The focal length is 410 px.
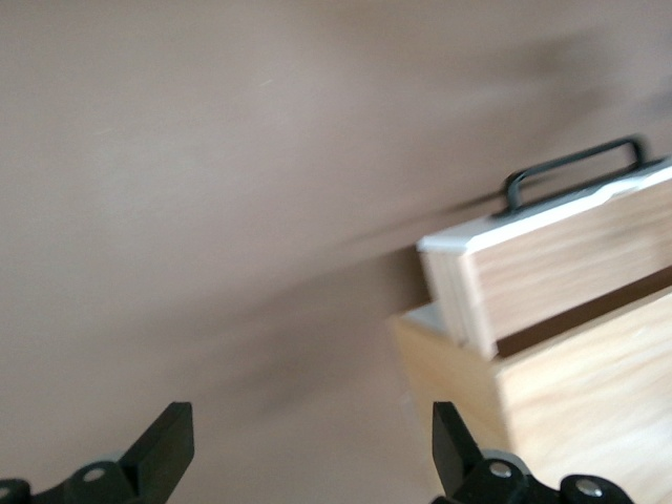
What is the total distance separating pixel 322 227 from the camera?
0.46 meters

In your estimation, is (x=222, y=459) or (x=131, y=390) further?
(x=222, y=459)

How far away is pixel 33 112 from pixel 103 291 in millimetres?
176

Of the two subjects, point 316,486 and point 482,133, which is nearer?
point 316,486

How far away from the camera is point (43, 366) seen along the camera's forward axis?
38.8 cm

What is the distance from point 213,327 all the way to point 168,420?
0.31m

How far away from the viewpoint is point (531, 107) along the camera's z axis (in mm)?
534

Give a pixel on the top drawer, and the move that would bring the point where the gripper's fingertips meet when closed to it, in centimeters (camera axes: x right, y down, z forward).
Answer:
(546, 264), offset (21.7, -5.5, 23.9)

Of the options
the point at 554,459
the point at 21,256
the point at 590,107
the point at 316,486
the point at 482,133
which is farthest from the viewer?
the point at 590,107

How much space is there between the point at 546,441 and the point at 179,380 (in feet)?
1.15

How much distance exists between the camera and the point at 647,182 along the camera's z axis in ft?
1.27

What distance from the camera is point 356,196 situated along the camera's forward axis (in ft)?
1.54

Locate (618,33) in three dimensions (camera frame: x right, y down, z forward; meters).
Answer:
(0.392, -0.314, 0.567)

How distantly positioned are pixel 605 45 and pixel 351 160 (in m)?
0.41

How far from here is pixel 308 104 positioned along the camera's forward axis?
44.5cm

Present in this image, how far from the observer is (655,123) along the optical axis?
23.62 inches

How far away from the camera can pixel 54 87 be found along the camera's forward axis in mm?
375

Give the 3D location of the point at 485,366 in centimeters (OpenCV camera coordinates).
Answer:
(11.6, 8.8, 32.2)
